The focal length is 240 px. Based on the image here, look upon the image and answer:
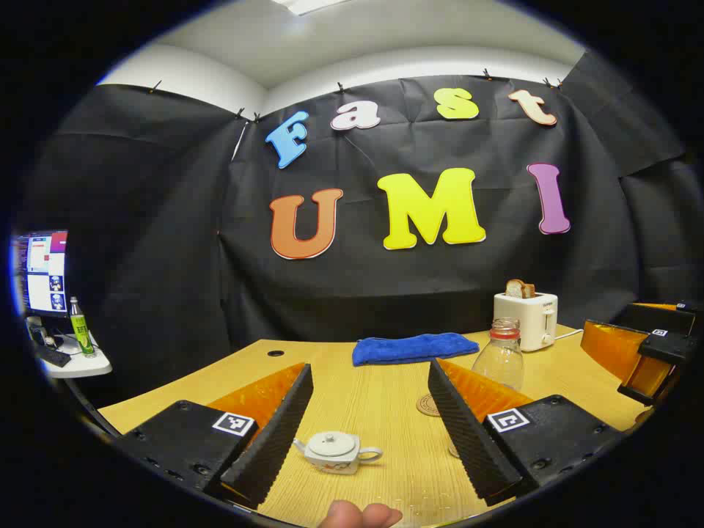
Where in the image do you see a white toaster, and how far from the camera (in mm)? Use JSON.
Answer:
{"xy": [527, 319], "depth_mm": 442}

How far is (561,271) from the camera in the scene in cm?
56.7

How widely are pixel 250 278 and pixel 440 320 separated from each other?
75.9 centimetres

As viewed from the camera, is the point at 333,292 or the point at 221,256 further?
the point at 221,256

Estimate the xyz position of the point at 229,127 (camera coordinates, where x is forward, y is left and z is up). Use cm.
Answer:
(97.1, 73.0, 87.6)

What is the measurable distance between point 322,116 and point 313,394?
127.4cm

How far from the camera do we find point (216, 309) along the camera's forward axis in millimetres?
873

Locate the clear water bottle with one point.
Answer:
(501, 356)

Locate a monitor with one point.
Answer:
(40,273)

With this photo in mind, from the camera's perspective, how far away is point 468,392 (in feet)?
0.301

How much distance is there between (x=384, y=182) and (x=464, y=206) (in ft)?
1.005

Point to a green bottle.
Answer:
[80, 327]

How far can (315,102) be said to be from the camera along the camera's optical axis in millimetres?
966

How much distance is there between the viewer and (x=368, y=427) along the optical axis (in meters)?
0.286

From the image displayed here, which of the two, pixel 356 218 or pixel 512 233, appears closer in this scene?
pixel 512 233

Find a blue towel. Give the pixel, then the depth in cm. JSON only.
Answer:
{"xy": [413, 347], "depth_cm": 60.2}

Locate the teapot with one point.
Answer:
(336, 452)

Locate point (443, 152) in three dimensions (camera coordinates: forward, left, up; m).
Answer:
(0.742, -0.337, 0.485)

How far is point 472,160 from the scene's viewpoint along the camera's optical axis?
70.1 centimetres

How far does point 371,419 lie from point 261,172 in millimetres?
1141

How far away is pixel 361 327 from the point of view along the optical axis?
77.4 cm

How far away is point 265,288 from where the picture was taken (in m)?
0.882
